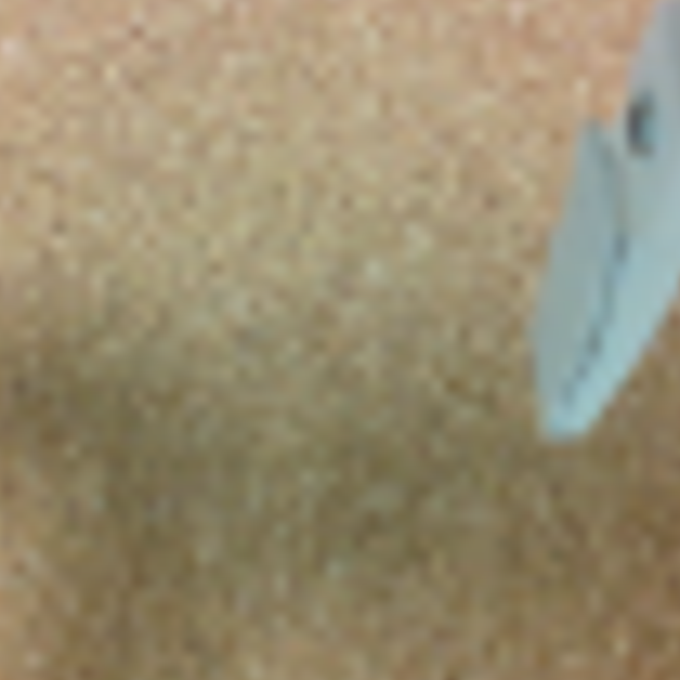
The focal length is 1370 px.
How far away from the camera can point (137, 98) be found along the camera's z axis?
34.7 centimetres

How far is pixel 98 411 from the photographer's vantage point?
0.31 metres

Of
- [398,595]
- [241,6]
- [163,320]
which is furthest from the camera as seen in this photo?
[241,6]

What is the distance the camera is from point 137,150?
0.34m

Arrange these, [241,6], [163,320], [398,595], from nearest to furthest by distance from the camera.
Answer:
[398,595]
[163,320]
[241,6]

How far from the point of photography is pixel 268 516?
0.30 m

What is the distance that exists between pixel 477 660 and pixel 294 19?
6.65 inches

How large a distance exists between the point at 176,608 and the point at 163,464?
0.03 metres

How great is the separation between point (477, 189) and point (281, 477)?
0.277ft

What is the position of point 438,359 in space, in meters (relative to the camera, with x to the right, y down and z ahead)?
(0.022, 0.004, 0.311)

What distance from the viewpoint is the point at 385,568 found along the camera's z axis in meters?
0.29

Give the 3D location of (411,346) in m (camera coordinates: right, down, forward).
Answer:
(0.016, 0.002, 0.313)

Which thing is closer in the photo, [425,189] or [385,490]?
[385,490]

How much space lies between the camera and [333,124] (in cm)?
33.9

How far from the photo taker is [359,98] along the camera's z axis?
342 mm

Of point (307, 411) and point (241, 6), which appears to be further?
point (241, 6)

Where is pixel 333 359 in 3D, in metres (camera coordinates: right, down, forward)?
(-0.002, 0.004, 0.313)

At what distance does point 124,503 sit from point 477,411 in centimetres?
8.1

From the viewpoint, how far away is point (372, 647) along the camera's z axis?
28.4 centimetres

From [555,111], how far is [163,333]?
0.11 meters

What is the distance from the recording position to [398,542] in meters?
0.29

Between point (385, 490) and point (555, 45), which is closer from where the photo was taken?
point (385, 490)

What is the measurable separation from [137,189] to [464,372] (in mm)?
93
